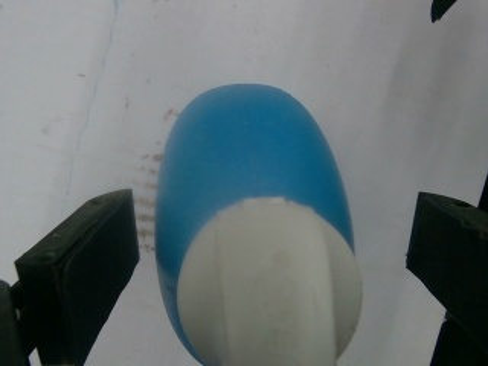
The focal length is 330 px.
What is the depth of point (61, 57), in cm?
23.9
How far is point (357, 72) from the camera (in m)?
0.246
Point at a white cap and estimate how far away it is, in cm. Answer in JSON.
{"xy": [270, 282], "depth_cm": 5.2}
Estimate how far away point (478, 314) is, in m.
0.072
